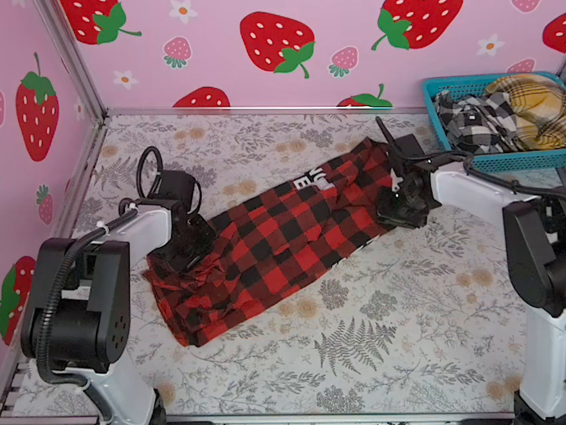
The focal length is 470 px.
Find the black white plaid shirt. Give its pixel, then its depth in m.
(485, 124), 1.079 m
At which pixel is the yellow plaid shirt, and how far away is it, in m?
(543, 113), 1.090 m
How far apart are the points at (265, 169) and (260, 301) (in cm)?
33.2
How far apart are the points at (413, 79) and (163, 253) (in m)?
0.74
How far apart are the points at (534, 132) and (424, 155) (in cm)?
41.2
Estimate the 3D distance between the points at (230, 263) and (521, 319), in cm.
57.0
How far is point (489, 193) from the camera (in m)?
0.63
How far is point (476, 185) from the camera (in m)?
0.67
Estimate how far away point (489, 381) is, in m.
0.82
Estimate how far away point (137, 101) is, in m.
1.24
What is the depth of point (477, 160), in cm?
103.3
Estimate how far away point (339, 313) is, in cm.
89.6
